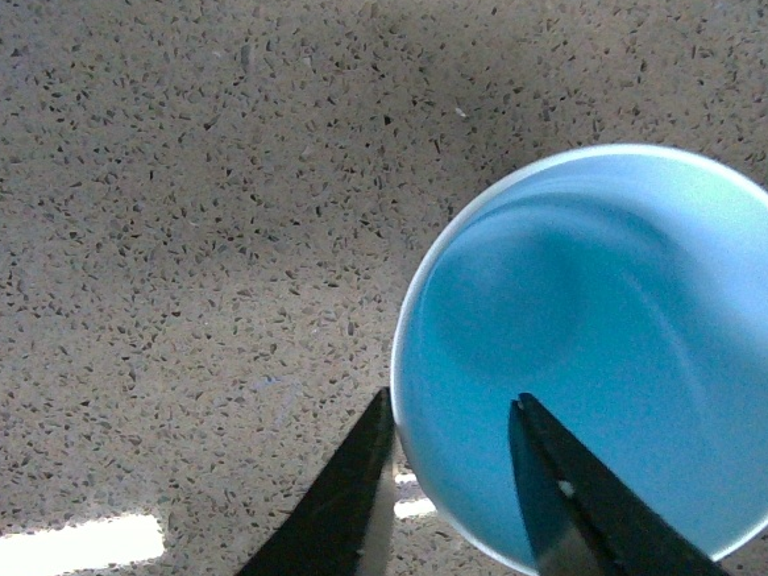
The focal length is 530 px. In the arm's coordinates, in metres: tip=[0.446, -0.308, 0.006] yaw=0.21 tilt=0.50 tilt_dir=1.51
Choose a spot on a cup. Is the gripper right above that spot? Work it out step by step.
Cup: pixel (715, 330)
Spot straight below the gripper: (399, 355)
Offset right in the image ≈ 0.060 m
Offset up in the image ≈ 0.015 m
Image right, in the arm's axes = (cos(yaw), sin(yaw)) = (cos(0.21), sin(0.21)) = (0.978, 0.208)
Image up, in the arm's axes = (-sin(yaw), cos(yaw)) = (-0.208, 0.978)
Move = offset right · image right + offset up · image up = 0.060 · (0.978, 0.208) + 0.015 · (-0.208, 0.978) = (0.056, 0.027) m
Goal = tip + move = (0.446, -0.308) + (0.056, 0.027) = (0.502, -0.281) m
Distance to move = √(0.056² + 0.027²) = 0.062 m
Lined up (within 0.02 m)? 0.062 ≥ 0.02, so no
